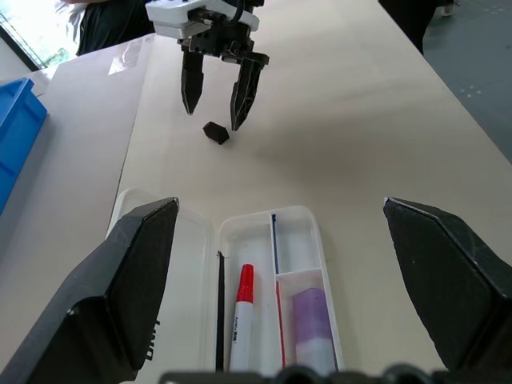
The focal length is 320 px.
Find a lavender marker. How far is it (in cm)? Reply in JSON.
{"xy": [310, 323], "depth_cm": 21.6}
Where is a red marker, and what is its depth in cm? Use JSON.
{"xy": [242, 310], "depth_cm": 23.9}
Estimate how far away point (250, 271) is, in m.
0.258
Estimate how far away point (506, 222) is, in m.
0.235
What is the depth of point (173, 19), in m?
0.246
